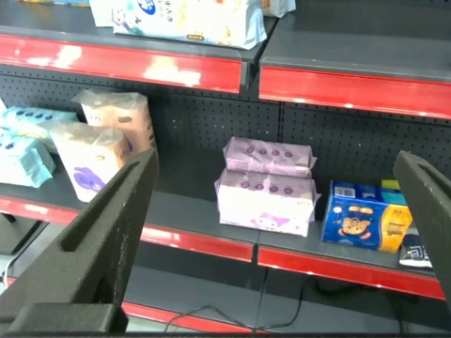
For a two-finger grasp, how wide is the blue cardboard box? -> I'd put it at 0.163 metres.
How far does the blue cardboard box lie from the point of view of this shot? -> Roughly 0.604 metres.
